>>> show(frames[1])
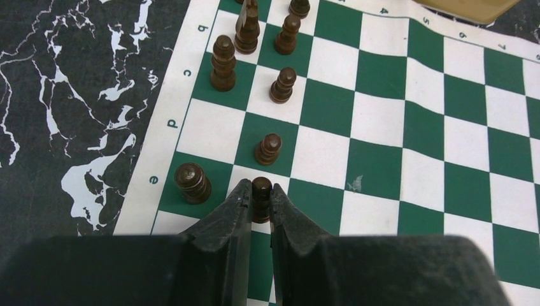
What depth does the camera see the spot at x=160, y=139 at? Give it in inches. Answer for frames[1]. Approx. 6.7 inches
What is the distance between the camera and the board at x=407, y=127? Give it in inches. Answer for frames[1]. Approx. 7.8 inches
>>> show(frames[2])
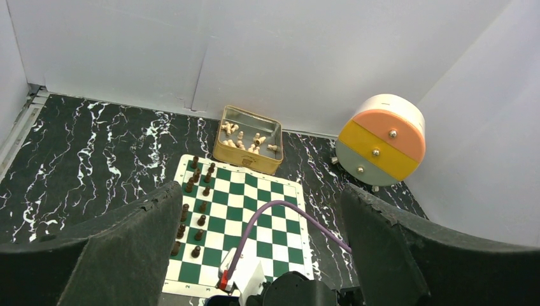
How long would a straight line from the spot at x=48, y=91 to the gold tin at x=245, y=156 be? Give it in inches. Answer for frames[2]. Approx. 20.7 inches
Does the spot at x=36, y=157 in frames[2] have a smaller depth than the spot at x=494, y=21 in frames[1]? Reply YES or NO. NO
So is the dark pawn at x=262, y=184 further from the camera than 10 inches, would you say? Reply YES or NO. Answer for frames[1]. NO
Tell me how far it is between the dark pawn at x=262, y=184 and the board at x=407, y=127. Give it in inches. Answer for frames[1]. Approx. 4.9 inches
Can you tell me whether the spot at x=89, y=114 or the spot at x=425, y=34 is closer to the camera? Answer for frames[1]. The spot at x=89, y=114
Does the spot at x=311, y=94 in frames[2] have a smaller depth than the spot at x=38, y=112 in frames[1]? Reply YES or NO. NO
